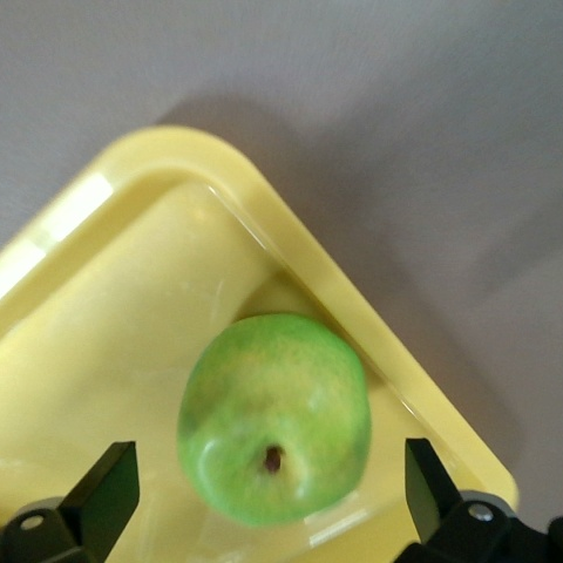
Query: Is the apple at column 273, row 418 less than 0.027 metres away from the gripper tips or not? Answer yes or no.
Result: Yes
